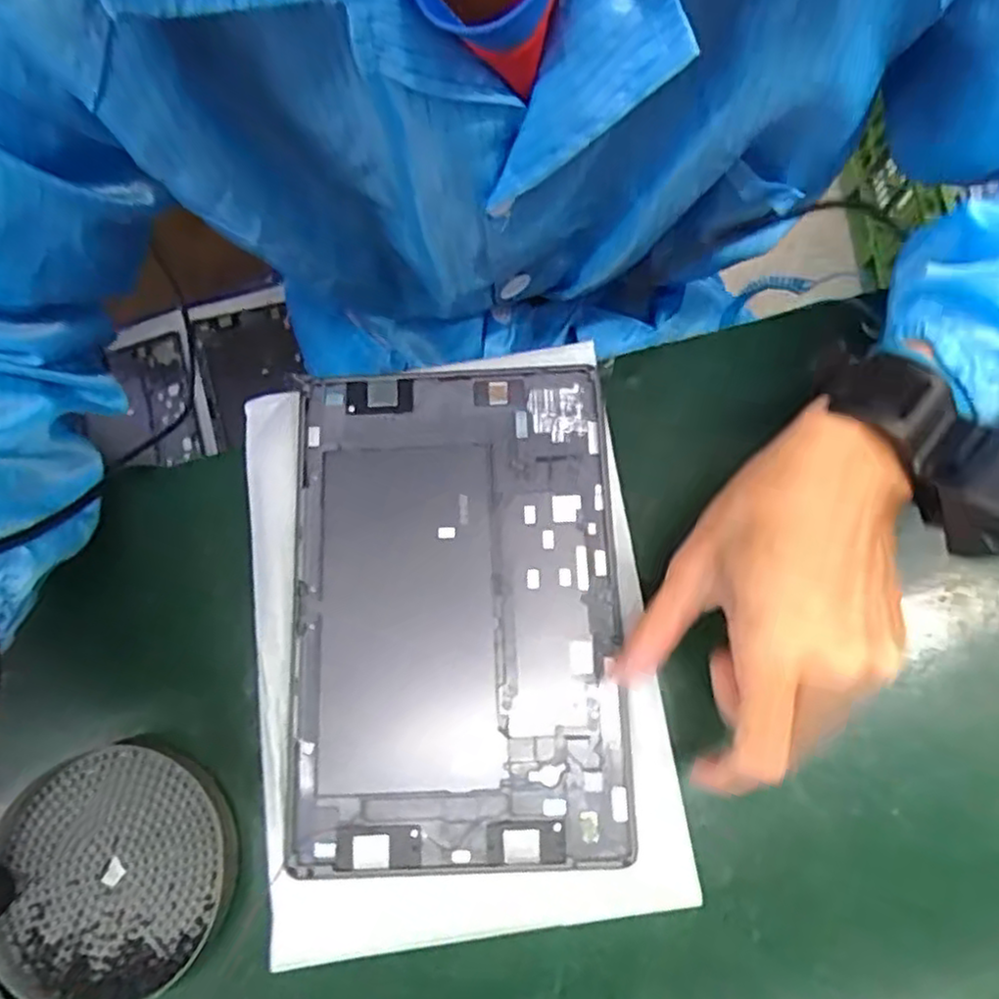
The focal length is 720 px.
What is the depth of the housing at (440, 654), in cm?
37.1
